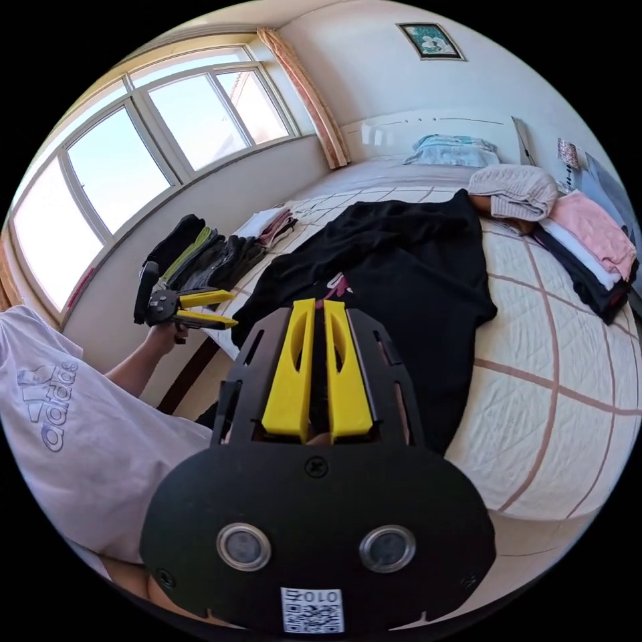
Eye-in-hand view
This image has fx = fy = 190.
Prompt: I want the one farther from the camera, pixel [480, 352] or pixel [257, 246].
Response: Of the two, pixel [480, 352] and pixel [257, 246], the farther is pixel [257, 246].

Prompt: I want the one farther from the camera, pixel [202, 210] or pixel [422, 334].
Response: Of the two, pixel [202, 210] and pixel [422, 334], the farther is pixel [202, 210].

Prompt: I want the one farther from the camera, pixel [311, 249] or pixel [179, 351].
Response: Of the two, pixel [311, 249] and pixel [179, 351], the farther is pixel [179, 351].

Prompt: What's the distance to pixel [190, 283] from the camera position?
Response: Pixel [190, 283] has a depth from the camera of 597 mm.

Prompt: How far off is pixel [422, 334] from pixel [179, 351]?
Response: In the real scene, pixel [179, 351] and pixel [422, 334] are separated by 1561 mm, point to point.

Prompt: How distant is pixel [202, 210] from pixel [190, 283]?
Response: The segment joining pixel [190, 283] and pixel [202, 210] has a length of 820 mm.

